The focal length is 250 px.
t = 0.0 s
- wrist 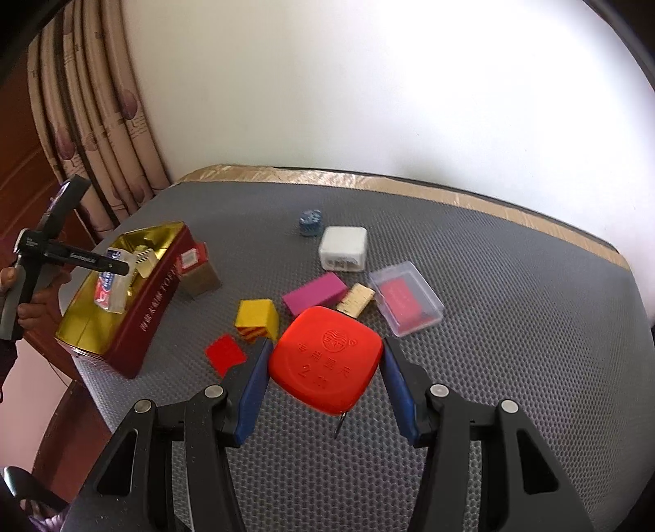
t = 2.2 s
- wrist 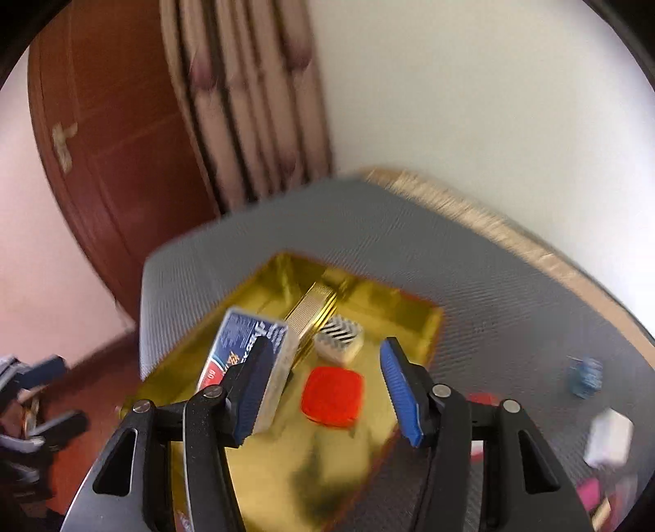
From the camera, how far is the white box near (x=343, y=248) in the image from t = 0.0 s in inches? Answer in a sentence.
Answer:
The estimated depth of the white box near (x=343, y=248) in the image from t = 0.0 s from the camera is 10.7 inches.
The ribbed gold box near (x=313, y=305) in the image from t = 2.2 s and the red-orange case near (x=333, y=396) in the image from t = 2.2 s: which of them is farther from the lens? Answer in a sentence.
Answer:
Given the ribbed gold box near (x=313, y=305) in the image from t = 2.2 s and the red-orange case near (x=333, y=396) in the image from t = 2.2 s, the farther one from the lens is the ribbed gold box.
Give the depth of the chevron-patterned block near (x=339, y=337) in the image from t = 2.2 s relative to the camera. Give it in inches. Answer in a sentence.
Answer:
From where the picture was taken, the chevron-patterned block near (x=339, y=337) in the image from t = 2.2 s is about 7.9 inches away.
